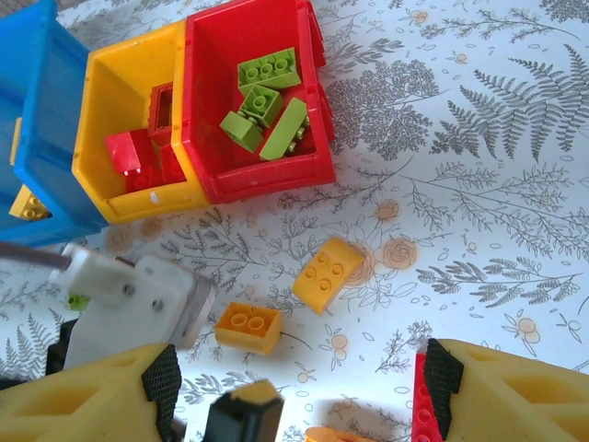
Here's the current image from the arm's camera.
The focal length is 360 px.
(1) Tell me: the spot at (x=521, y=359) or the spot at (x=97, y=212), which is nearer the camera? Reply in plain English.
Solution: The nearer one is the spot at (x=521, y=359).
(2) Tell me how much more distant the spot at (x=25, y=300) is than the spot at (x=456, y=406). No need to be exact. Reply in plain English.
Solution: Roughly 34 cm farther from the camera.
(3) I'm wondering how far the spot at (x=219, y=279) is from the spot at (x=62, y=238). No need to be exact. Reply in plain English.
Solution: Straight line: 18 cm.
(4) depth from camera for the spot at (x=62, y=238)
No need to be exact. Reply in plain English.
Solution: That's 38 cm.
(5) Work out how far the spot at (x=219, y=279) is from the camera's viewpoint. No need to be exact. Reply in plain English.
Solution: Somewhere near 35 cm.
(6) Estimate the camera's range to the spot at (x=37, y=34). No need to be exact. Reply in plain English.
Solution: The camera is 36 cm from the spot at (x=37, y=34).
